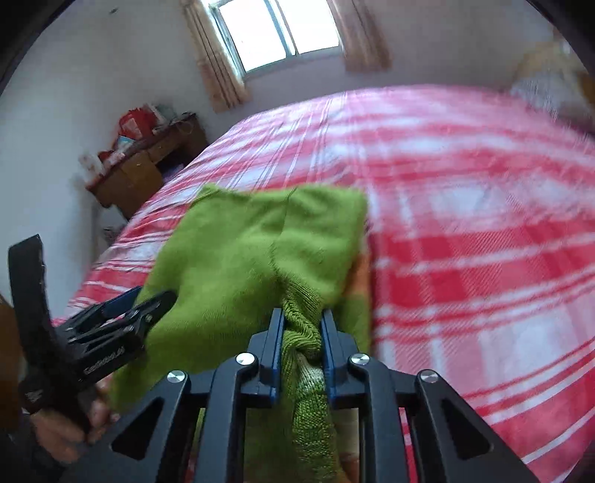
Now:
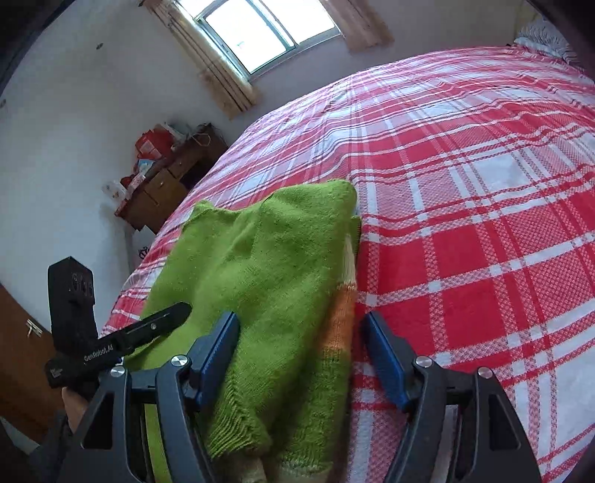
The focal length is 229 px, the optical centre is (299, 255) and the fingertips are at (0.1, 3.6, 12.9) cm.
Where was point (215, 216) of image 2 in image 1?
[227, 198]
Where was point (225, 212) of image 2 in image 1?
[239, 196]
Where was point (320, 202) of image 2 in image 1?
[341, 206]
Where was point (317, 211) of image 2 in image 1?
[339, 213]
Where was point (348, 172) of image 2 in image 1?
[350, 184]
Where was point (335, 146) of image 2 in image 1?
[336, 158]
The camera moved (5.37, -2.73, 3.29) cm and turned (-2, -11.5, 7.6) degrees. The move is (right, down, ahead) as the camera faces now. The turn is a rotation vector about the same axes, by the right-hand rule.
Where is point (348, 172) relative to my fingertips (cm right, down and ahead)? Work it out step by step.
Same point in image 1: (350, 184)
Lens distortion: small
With the camera's turn undone = (350, 184) rotated by (2, 11.5, -7.6) degrees = (391, 160)
Shift in x = 391 - 348 = 43 px
Pixels from centre = 391 - 299 = 92 px
Depth = (focal length · move right - pixels from centre · move ahead) / shift = (229 · 5.37 - 92 · 3.29) / 43 = (1229.73 - 302.68) / 43 = 927.05 / 43 = 21.6 cm
Right of the camera ≈ 4.9 cm
Down from the camera ≈ -8.3 cm
Offset = (right, down, depth) - fingertips = (4.9, -8.3, 21.6) - (0.1, 3.6, 12.9) = (4.8, -11.9, 8.7) cm
Between the fingers? no
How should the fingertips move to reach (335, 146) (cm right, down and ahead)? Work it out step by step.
Same point in image 1: (336, 158)
Lens distortion: small
With the camera's turn undone = (336, 158) rotated by (2, 11.5, -7.6) degrees = (371, 136)
Shift in x = 371 - 335 = 36 px
Pixels from centre = 371 - 299 = 72 px
Depth = (focal length · move right - pixels from centre · move ahead) / shift = (229 · 5.37 - 72 · 3.29) / 36 = (1229.73 - 236.88) / 36 = 992.85 / 36 = 27.6 cm
Right of the camera ≈ 4.7 cm
Down from the camera ≈ -14.4 cm
Offset = (right, down, depth) - fingertips = (4.7, -14.4, 27.6) - (0.1, 3.6, 12.9) = (4.6, -18.0, 14.7) cm
Between the fingers? no
